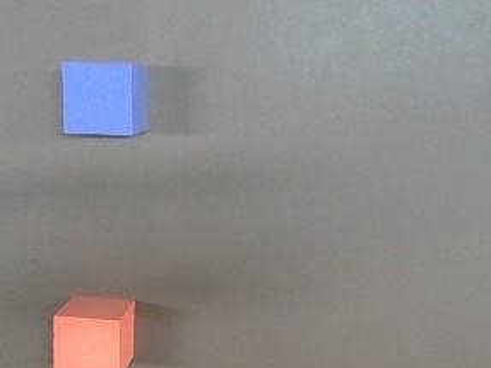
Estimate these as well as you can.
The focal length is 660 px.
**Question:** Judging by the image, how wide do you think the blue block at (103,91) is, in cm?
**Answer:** 7.2

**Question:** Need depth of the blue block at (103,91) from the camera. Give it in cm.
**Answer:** 55.7

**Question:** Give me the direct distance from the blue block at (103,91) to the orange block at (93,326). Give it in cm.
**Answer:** 21.2

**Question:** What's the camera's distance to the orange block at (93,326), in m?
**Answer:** 0.606

